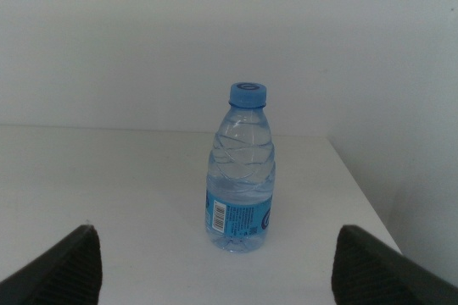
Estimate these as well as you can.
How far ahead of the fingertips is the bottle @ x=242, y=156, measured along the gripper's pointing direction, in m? That'd be 0.222 meters.
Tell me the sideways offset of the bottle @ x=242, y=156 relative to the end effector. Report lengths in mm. About 34 millimeters right.
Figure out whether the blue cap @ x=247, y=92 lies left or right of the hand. Right, that's it.
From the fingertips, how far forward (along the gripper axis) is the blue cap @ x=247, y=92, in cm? Roughly 22.4 centimeters ahead of the tips.
